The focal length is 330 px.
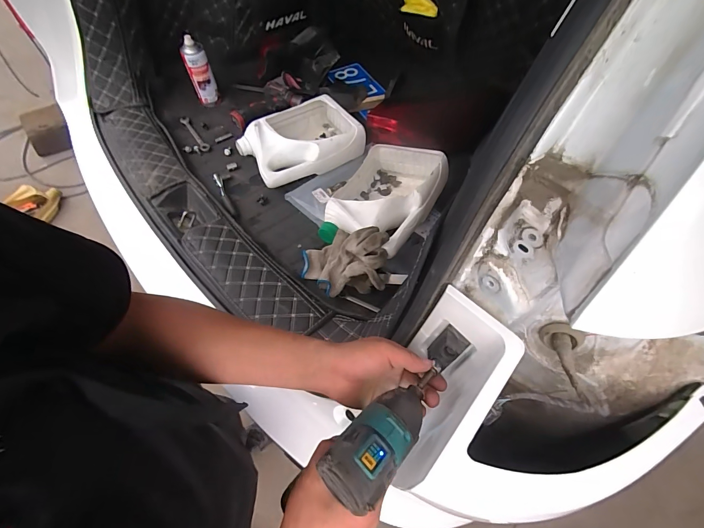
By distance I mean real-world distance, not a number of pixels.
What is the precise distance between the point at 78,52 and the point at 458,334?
1.35 meters

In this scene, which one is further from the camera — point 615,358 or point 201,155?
point 201,155

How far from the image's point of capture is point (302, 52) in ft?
3.31

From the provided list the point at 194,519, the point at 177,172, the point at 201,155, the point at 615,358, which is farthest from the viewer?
the point at 201,155

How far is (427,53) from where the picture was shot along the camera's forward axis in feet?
3.10

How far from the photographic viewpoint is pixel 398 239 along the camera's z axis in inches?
26.67

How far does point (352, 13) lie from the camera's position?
1.06 meters

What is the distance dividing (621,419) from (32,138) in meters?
2.65

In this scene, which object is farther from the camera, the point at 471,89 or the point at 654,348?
the point at 471,89

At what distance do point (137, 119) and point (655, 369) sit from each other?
1.19m

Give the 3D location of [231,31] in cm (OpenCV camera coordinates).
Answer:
(-37.6, -72.6, 104.2)

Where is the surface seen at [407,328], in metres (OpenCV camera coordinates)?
(0.066, 0.077, 0.401)

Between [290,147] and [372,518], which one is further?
[290,147]

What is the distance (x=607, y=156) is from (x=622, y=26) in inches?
3.65

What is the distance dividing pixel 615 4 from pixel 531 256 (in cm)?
18.8

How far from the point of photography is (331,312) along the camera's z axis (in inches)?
25.57

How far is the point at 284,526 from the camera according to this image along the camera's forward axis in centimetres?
29.1

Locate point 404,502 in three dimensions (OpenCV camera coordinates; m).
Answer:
(0.083, 0.377, 0.528)

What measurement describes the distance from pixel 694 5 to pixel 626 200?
180 millimetres

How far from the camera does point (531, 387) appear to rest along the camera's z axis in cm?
41.1

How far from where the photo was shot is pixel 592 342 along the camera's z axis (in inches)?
13.96

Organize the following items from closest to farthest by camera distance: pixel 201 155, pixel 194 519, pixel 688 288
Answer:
pixel 688 288, pixel 194 519, pixel 201 155

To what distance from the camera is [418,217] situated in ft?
2.31
